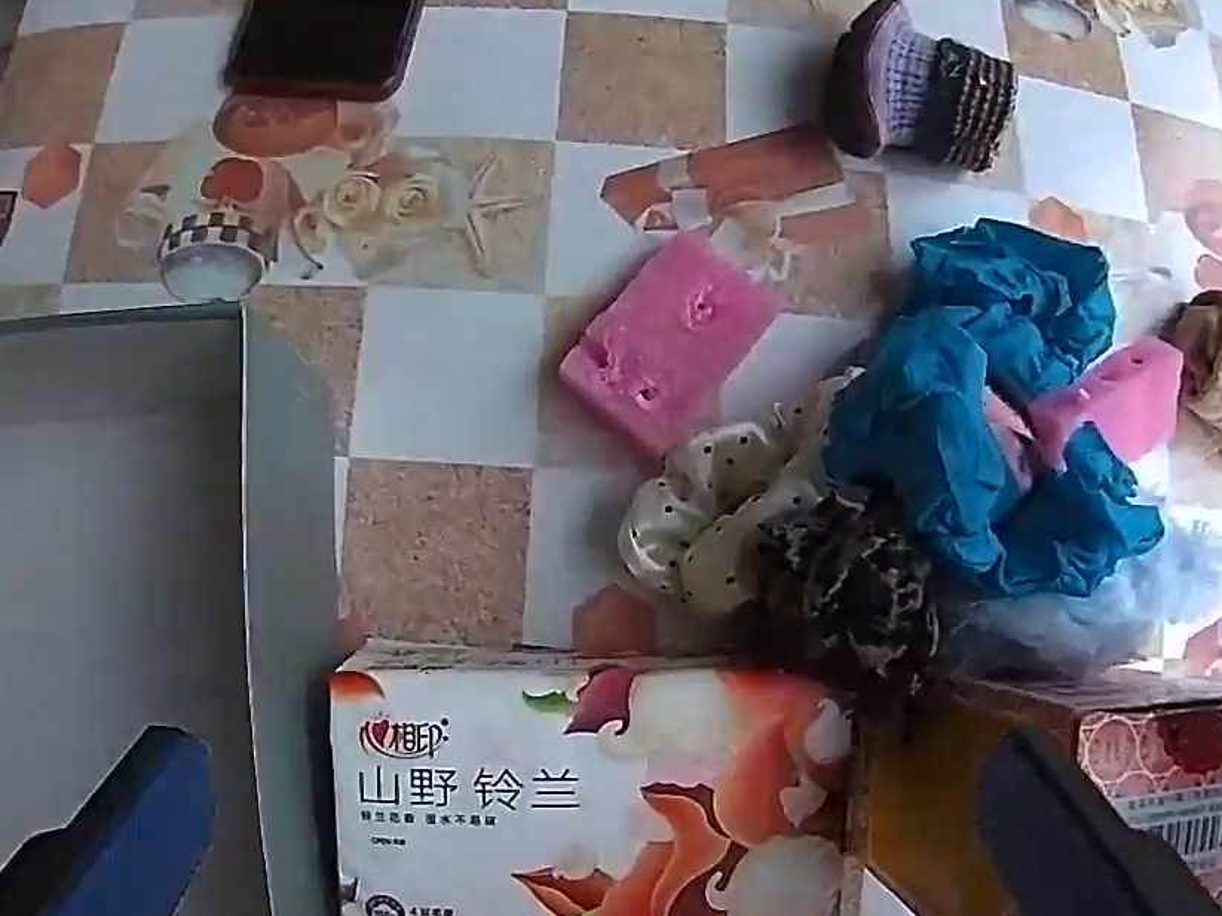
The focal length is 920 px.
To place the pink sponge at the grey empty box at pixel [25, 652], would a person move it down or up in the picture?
down
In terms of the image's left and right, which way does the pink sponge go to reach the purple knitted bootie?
right
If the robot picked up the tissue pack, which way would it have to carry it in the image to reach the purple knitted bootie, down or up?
up
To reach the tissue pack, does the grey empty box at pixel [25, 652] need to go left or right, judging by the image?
right
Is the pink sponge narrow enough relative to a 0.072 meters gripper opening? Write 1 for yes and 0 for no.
1
